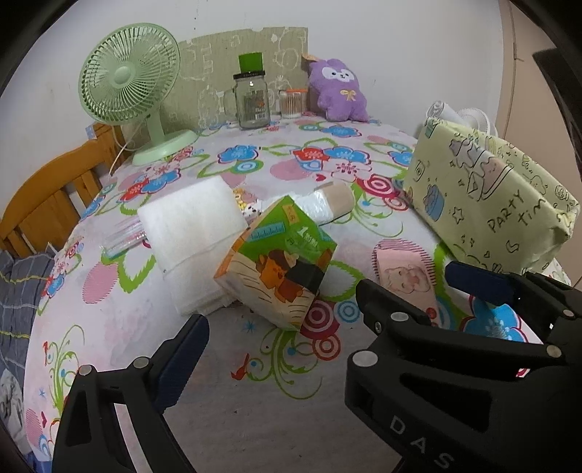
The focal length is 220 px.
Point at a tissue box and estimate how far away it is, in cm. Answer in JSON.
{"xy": [275, 266], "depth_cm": 12.9}
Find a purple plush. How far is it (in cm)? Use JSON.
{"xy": [342, 100], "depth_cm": 43.8}
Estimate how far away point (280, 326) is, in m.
0.127
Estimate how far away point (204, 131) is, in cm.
49.2
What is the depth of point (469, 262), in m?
0.141
